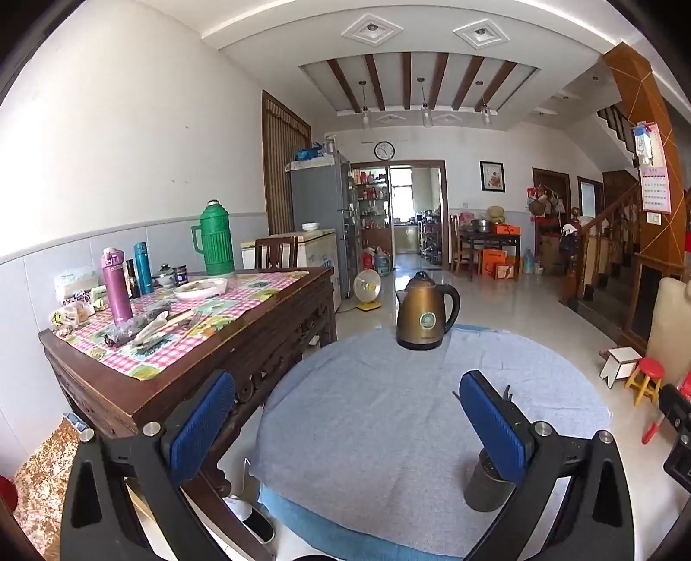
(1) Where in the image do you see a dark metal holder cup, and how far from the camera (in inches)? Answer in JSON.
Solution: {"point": [486, 486], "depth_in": 9.9}
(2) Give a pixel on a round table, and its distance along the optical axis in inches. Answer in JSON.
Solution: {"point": [389, 410], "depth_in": 21.5}
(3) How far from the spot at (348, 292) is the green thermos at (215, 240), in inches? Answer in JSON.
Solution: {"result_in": 96.0}
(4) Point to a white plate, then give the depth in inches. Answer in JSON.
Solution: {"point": [201, 288], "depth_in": 29.8}
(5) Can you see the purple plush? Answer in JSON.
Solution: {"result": false}
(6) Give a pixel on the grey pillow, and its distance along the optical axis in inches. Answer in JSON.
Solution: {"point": null, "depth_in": null}
